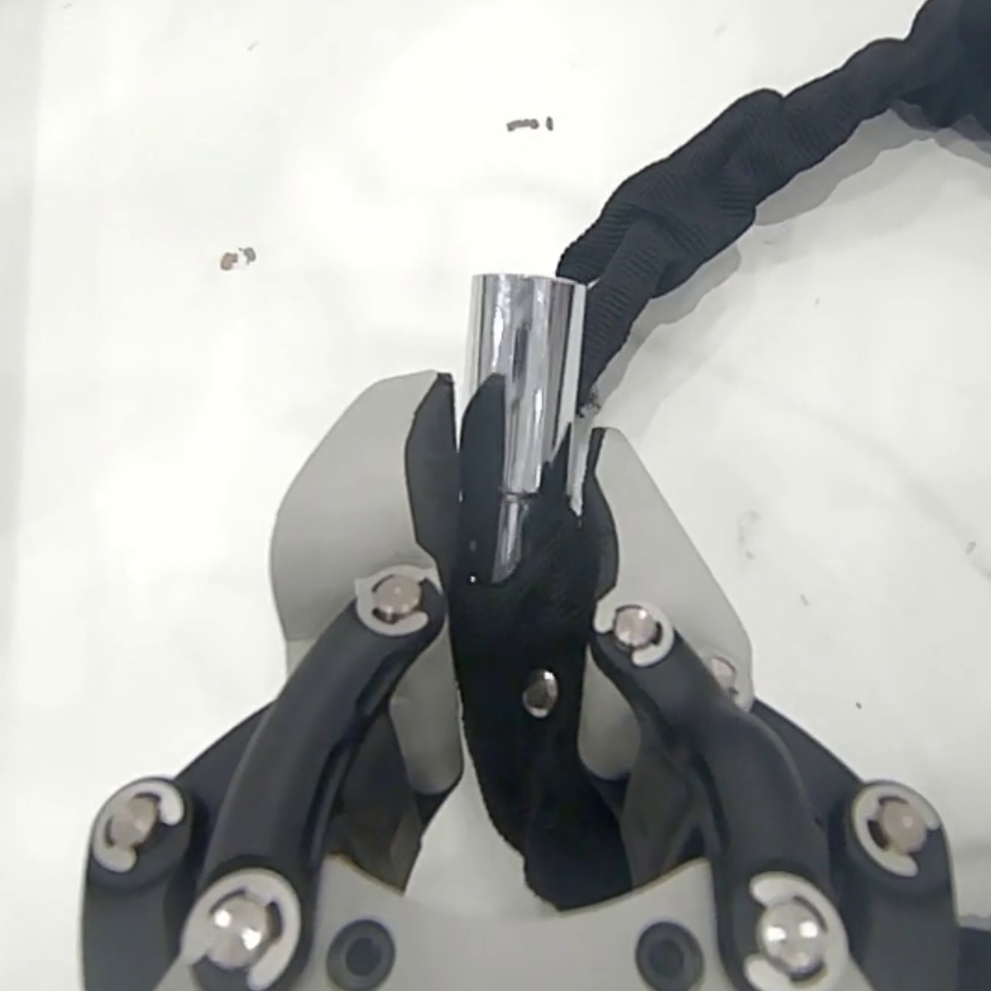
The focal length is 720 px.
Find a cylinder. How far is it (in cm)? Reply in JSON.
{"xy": [524, 320], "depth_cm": 12.8}
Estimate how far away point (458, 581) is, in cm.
11.7
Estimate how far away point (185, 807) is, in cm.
7.0
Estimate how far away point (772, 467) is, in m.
0.14
